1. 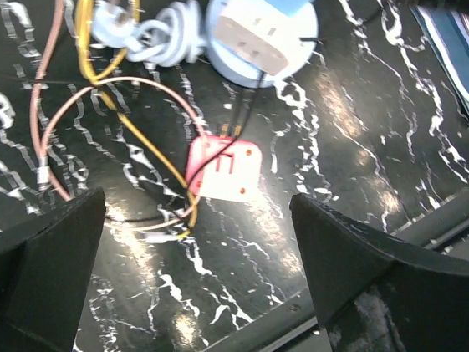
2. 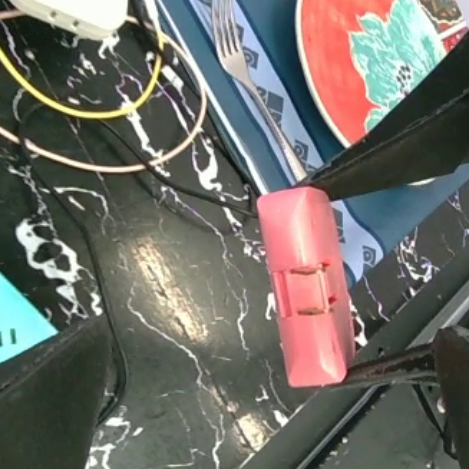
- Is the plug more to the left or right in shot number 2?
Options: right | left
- right
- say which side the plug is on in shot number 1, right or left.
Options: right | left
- left
